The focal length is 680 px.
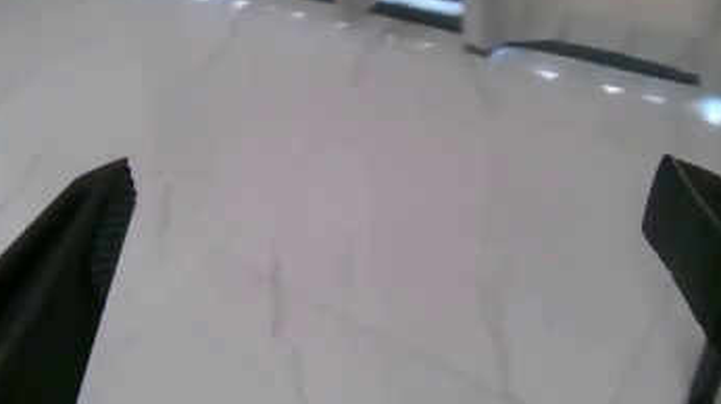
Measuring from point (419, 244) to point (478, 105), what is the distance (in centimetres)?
45.3

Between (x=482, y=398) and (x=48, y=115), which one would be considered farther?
(x=48, y=115)

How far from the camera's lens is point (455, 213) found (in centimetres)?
141.0

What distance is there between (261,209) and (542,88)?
73.7 cm

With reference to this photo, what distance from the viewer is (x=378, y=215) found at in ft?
4.700

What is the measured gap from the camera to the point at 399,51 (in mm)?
1834

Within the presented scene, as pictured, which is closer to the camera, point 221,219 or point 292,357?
point 292,357

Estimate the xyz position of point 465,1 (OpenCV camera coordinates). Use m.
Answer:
(0.259, -0.492, 1.665)

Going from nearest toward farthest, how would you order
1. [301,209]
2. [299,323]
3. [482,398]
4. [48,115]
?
[482,398] < [299,323] < [301,209] < [48,115]

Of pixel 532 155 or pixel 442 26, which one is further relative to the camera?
pixel 442 26

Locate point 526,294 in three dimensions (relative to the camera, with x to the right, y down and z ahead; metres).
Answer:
(0.303, 0.170, 1.248)

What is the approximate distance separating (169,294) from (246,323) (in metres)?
0.188

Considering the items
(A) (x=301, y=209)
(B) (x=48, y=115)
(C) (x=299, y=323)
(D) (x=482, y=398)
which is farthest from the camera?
(B) (x=48, y=115)

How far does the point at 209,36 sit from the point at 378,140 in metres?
0.732

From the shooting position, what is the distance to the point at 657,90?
1.581 m

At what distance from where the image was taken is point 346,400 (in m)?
1.143

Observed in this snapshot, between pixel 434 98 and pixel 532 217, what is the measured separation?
1.459 ft

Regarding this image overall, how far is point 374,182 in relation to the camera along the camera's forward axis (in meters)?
1.505

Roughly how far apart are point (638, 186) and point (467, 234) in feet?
1.145

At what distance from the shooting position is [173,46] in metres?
2.001

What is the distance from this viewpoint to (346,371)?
1.182 m

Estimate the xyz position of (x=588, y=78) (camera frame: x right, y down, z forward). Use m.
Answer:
(0.551, -0.298, 1.647)

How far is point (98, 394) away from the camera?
3.928 feet
